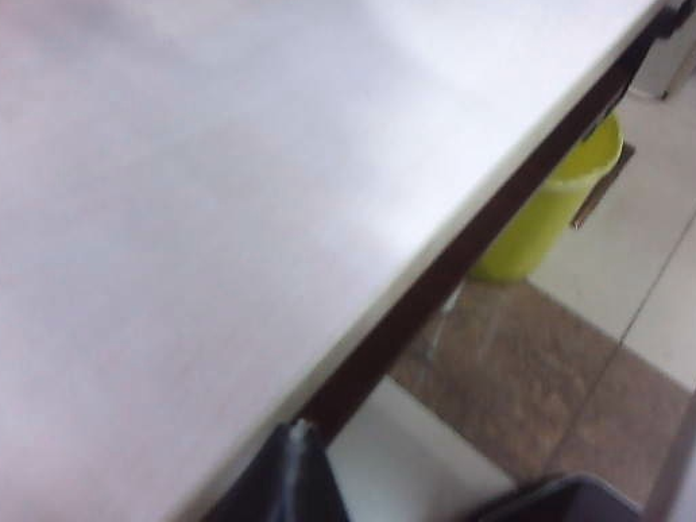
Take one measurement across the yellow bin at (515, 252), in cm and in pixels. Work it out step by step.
True size: about 30.3 cm
Opposite edges: (493, 280), (619, 127)
Apparent size = sqrt((619 - 493)^2 + (280 - 127)^2) = 198 px
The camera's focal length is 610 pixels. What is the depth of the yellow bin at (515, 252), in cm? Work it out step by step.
Depth = focal length * true size / apparent size = 610 * 30.3 / 198 = 93.3 cm
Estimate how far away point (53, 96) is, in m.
0.223
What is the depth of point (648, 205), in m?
1.142
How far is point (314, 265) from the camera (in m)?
0.189
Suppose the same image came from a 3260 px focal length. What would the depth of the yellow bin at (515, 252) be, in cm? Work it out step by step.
Depth = focal length * true size / apparent size = 3260 * 30.3 / 198 = 498.9 cm
